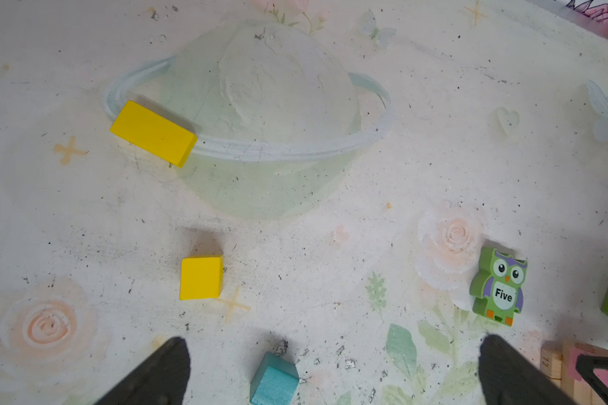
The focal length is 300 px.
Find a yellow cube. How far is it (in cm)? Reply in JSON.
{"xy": [200, 277], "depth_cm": 24.3}
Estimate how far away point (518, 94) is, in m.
0.388
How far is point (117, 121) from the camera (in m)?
0.256
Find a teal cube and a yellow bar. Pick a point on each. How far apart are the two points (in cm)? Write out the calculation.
Teal cube: pixel (274, 385), depth ~ 24.5 cm
Yellow bar: pixel (154, 134), depth ~ 26.1 cm
Gap in the image plane ~ 22.2 cm
Depth gap = 26.1 - 24.5 = 1.6 cm
Straight-line distance = sqrt(gap in the image plane**2 + depth gap**2) = sqrt(22.2**2 + 1.6**2) = 22.3 cm
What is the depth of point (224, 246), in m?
0.278
